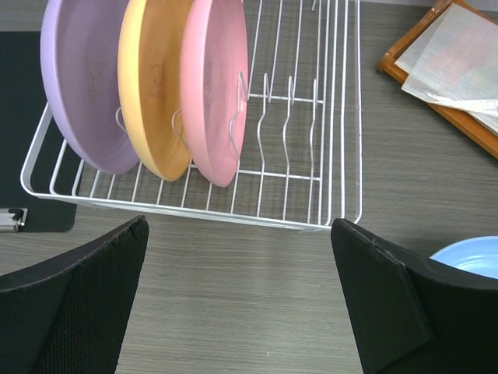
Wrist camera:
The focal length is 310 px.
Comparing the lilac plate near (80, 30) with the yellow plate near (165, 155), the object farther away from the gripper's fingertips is the lilac plate.
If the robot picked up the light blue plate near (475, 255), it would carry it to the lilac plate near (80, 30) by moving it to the left in the frame.
